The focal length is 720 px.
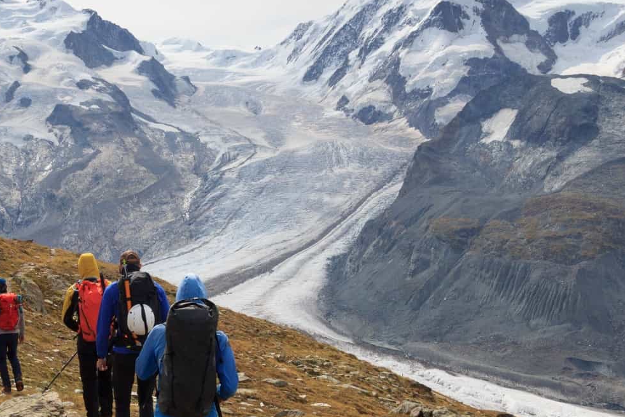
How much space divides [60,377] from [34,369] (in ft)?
4.67

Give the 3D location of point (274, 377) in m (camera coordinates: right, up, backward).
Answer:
(-1.89, -8.28, -34.74)

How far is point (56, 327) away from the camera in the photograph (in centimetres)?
3509

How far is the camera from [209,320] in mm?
9262

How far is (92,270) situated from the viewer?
14139mm

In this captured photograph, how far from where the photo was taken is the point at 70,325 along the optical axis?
1420 cm

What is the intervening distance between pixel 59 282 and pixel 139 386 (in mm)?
34838

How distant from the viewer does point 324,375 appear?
1587 inches

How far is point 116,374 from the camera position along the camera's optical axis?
12.3 m

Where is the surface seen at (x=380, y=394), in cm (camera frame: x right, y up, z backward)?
(347, -987, -3829)

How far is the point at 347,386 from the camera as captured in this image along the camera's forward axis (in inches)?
1482

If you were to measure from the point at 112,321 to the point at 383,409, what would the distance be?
74.2 feet

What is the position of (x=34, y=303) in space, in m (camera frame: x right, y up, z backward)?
(-14.64, -5.03, -35.90)

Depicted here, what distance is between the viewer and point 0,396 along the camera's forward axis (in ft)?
58.6

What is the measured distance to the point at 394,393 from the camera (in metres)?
40.3
